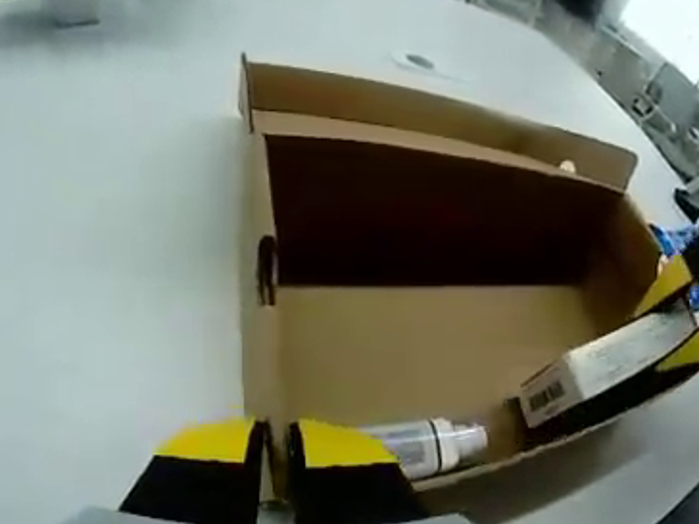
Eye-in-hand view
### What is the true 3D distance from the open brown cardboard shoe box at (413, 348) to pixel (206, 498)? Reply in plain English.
180 millimeters

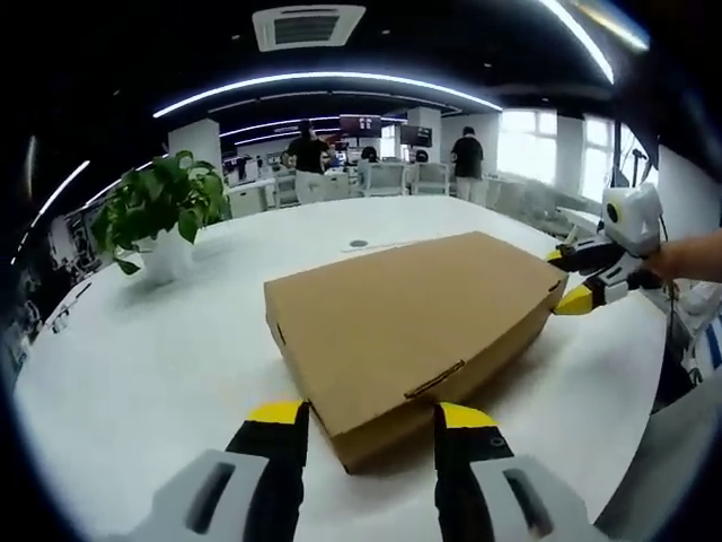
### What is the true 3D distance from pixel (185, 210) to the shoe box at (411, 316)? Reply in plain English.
466 millimeters

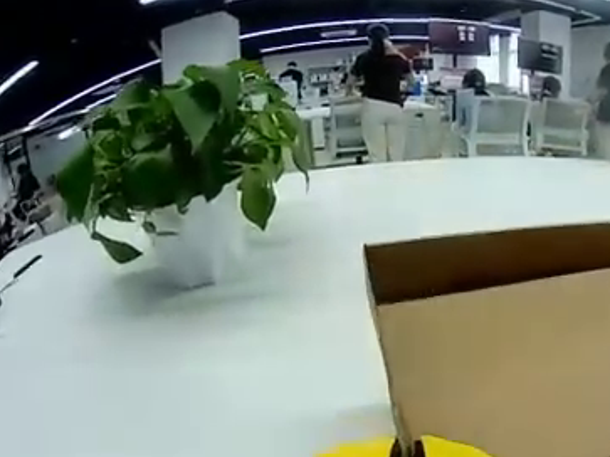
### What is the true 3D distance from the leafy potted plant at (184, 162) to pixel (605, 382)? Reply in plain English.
413 millimeters

